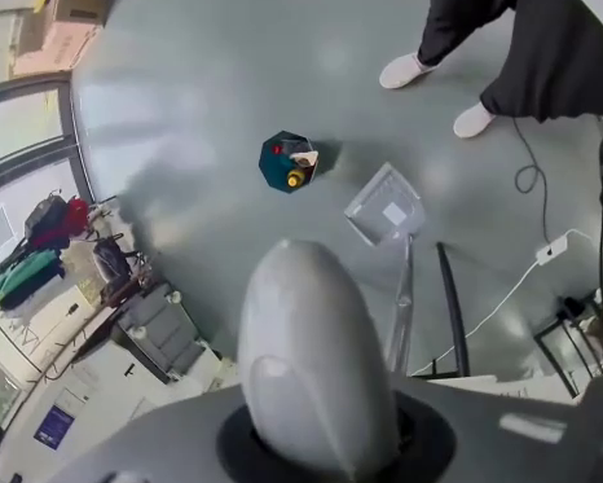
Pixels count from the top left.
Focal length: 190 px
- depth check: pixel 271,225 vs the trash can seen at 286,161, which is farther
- Pixel 271,225
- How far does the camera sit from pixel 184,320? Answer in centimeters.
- Roughly 191.2 centimeters
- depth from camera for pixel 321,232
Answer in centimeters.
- Roughly 106.1 centimeters
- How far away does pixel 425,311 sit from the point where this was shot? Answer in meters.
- Roughly 1.112 meters
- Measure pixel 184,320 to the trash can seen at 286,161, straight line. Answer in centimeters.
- Roughly 204.8 centimeters
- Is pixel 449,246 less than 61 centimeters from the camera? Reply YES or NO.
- NO
